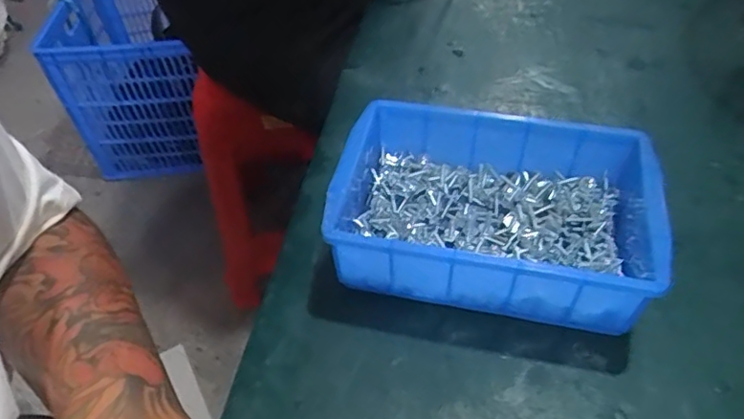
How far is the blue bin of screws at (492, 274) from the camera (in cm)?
37.7
